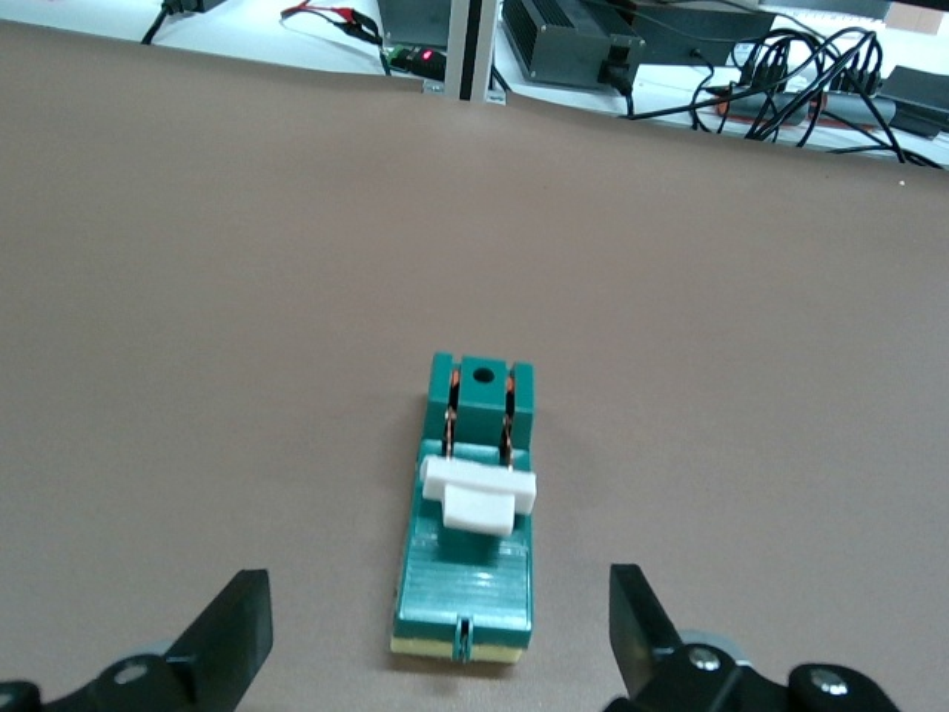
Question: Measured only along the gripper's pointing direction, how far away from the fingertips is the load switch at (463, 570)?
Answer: about 0.7 in

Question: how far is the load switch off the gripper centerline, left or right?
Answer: right 0.2 in

